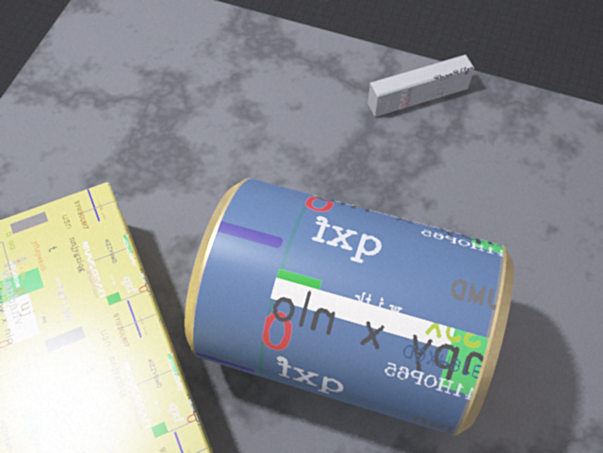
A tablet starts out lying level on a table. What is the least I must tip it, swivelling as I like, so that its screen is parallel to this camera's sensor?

29°.

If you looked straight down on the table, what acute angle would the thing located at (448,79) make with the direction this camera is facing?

70°.

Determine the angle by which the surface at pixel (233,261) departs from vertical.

73°.

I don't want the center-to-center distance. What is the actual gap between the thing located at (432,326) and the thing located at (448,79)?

83 millimeters.

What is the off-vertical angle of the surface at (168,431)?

90°.

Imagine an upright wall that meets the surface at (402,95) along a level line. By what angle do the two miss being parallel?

0°.

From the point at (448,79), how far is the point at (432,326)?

168 millimeters.

